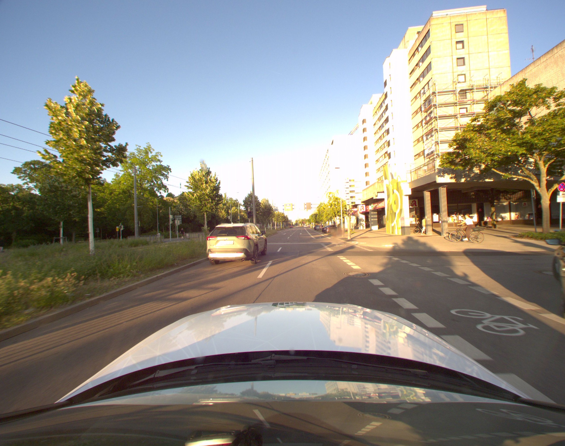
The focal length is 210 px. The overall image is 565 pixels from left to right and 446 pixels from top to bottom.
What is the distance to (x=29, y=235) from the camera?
36.6 metres

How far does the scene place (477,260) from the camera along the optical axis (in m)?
7.74

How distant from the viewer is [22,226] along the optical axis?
33089 mm

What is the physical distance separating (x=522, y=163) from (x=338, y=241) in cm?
1371

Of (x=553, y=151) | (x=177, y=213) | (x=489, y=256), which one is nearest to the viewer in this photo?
(x=489, y=256)

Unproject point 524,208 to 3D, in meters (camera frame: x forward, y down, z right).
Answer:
(25.88, -1.59, 29.13)

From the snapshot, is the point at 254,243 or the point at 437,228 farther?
the point at 437,228

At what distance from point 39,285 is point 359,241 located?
18.8m

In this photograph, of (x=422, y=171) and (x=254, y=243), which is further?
(x=422, y=171)

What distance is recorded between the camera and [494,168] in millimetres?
15587

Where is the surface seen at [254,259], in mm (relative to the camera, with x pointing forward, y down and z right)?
(8225, 1431, -1245)

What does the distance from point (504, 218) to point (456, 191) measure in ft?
22.3

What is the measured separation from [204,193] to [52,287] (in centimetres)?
1183

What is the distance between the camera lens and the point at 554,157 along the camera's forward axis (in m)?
14.9

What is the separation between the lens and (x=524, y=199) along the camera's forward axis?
2573 cm

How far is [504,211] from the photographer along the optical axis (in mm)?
27454

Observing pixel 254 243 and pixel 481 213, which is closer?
pixel 254 243

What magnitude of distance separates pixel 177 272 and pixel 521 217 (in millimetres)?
38102

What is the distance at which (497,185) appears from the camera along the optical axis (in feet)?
64.3

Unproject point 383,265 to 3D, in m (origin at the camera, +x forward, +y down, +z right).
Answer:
(7.27, 1.49, 3.35)

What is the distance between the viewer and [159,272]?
21.9 feet

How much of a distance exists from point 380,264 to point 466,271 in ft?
7.67

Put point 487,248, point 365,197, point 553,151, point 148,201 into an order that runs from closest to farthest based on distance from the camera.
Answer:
point 487,248 < point 553,151 < point 365,197 < point 148,201
